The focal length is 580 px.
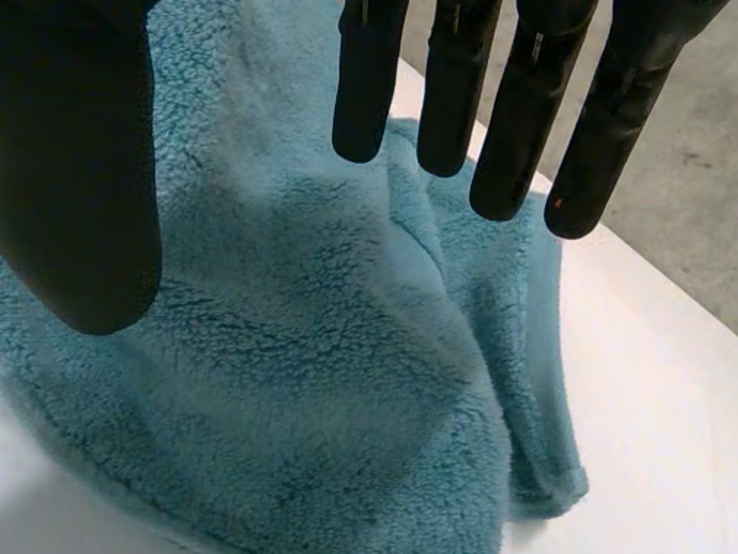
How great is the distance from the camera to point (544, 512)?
23.0 cm

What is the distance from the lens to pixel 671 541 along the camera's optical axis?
0.880 feet

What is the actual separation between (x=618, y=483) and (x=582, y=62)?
467 mm

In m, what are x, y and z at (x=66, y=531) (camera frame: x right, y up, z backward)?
(-0.075, -0.063, -0.141)

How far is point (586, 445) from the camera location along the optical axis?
11.31 inches

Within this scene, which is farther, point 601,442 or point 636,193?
point 636,193

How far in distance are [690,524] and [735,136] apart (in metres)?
0.43

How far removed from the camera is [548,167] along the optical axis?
65.3cm

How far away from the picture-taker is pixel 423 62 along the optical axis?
67.5 centimetres

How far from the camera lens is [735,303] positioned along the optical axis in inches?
24.03

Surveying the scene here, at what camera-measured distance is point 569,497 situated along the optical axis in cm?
23.2

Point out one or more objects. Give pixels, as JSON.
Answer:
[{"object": "towel", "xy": [313, 377]}]

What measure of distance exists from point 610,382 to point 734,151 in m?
0.36

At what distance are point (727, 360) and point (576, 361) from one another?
0.28 metres

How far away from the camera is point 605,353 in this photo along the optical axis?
0.38 meters

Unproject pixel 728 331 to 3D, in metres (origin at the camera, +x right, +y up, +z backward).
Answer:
(0.384, -0.058, -0.611)

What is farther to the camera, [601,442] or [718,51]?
[718,51]
